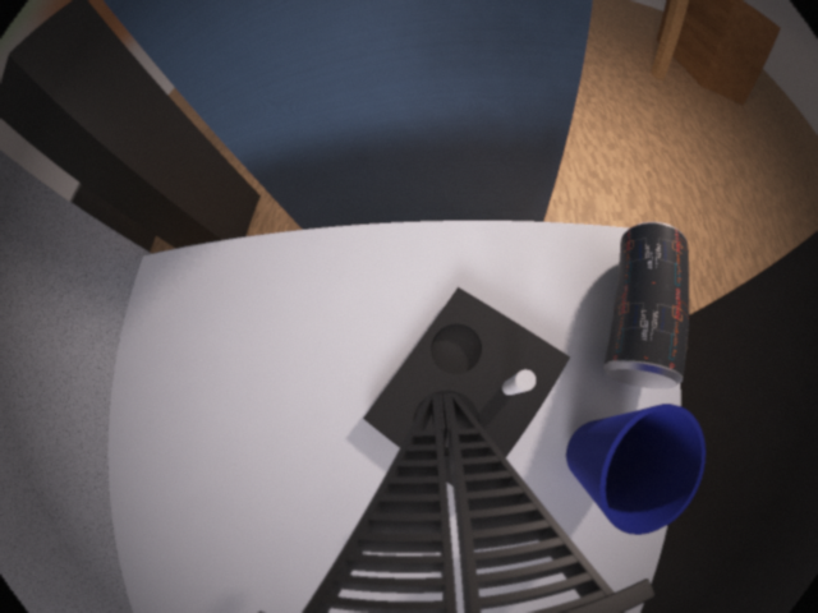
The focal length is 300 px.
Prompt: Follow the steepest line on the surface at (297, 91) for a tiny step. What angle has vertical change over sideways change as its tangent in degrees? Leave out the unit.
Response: 90

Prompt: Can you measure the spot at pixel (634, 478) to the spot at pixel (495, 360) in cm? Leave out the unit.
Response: 14.4

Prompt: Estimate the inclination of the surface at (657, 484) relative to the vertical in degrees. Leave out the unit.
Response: 7

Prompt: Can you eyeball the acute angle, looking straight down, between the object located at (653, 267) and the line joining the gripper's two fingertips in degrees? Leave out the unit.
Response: 68

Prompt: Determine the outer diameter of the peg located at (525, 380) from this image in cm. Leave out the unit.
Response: 1.1

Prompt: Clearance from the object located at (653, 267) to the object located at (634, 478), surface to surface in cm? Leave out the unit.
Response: 2.7

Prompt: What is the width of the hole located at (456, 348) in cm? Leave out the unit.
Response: 4.0

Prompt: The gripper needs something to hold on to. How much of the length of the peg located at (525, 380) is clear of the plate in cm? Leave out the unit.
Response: 7.0

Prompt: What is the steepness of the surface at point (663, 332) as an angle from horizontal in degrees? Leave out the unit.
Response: 10

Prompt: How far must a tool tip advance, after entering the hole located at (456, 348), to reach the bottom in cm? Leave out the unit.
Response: 0.8

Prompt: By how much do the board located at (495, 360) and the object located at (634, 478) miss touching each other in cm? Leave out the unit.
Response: 3.7

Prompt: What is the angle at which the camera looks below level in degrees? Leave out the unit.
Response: 68

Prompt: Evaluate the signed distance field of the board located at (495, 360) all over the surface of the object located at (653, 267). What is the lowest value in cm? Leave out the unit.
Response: 2.8

